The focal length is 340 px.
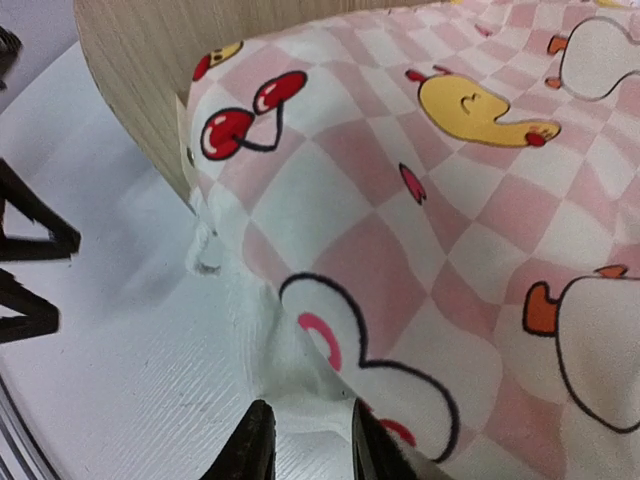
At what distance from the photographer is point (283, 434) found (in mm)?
184

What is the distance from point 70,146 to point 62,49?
243 millimetres

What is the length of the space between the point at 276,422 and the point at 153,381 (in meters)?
0.086

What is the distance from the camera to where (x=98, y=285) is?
0.737 ft

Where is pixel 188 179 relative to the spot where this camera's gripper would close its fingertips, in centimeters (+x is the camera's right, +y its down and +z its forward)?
(-6.4, -8.2, 7.2)

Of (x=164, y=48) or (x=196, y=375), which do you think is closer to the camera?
(x=164, y=48)

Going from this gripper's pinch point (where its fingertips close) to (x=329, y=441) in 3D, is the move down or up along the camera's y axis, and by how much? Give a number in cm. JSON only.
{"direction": "down", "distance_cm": 6.8}

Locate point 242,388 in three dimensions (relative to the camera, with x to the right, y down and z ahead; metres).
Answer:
(-0.043, 0.091, 0.195)

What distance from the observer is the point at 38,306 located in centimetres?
11.6

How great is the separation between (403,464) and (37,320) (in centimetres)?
15.5

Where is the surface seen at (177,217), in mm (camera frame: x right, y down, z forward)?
(-100, -17, 240)

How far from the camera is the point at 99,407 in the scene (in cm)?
19.3

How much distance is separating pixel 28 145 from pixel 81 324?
241mm

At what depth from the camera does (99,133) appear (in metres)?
0.280

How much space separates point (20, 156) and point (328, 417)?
0.410 m

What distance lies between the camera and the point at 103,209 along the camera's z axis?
24.8cm

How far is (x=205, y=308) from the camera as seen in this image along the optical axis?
0.703 feet

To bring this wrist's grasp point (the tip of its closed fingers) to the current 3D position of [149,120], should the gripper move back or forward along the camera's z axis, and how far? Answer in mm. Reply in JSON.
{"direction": "forward", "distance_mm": 31}

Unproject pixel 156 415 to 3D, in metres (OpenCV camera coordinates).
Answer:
(-0.103, 0.115, 0.191)

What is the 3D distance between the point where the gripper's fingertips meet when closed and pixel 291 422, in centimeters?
10.9

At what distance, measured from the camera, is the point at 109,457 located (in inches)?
7.06

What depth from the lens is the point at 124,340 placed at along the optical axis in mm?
209

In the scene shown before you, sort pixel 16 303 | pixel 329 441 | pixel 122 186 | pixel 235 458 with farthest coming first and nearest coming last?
pixel 122 186 → pixel 329 441 → pixel 16 303 → pixel 235 458

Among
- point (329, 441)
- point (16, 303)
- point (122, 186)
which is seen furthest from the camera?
point (122, 186)

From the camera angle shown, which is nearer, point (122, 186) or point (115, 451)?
point (115, 451)

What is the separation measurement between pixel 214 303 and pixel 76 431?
0.502 feet

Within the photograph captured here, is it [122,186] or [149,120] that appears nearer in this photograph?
[149,120]
